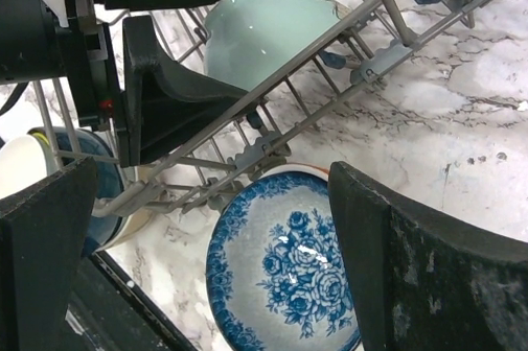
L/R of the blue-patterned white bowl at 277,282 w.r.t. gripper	Right
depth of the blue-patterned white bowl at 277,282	0.29m
